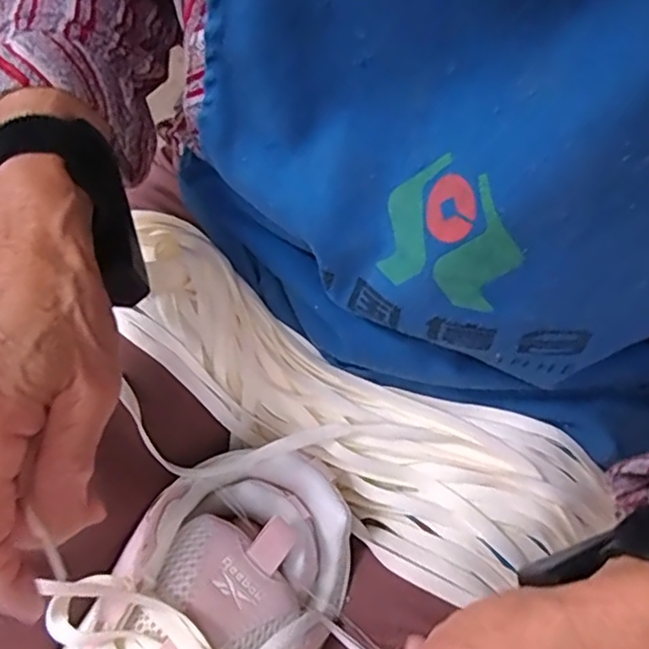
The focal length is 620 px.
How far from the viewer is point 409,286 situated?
26.3 cm

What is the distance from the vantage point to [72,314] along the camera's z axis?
0.23 m

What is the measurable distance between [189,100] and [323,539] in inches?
9.00

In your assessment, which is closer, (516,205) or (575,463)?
(516,205)

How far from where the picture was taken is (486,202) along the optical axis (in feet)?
0.73

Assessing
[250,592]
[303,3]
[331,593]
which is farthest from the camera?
[331,593]

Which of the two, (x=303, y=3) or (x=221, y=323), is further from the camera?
(x=221, y=323)

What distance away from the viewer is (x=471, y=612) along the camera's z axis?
8.75 inches

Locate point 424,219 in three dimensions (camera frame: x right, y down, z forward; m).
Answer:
(0.040, -0.042, 0.249)

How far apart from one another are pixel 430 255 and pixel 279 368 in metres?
0.13

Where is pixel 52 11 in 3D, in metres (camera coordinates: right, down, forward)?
(-0.125, -0.144, 0.284)

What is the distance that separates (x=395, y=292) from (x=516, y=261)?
56 millimetres

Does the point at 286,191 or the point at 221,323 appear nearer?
the point at 286,191

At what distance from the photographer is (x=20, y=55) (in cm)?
27.3

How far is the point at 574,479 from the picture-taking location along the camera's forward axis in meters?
0.34

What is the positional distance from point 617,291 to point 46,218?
22.6cm

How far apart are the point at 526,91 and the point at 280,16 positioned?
9.7 centimetres

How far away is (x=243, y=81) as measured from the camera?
10.34 inches

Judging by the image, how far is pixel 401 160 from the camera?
25.3 centimetres

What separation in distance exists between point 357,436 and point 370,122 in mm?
166

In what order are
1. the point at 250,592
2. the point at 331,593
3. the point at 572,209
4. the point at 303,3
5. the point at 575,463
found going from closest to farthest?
the point at 572,209
the point at 303,3
the point at 250,592
the point at 331,593
the point at 575,463

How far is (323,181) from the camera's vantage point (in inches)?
10.67

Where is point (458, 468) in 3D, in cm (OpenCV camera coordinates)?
(7.2, 7.7, 33.3)
